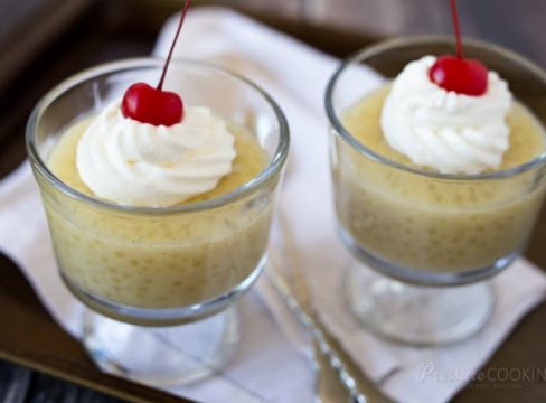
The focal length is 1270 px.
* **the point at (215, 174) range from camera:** 43 centimeters
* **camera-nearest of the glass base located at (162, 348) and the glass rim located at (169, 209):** The glass rim
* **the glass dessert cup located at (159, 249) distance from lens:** 42 centimeters
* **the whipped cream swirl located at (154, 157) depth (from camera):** 43 centimeters
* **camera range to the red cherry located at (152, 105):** 43 centimeters
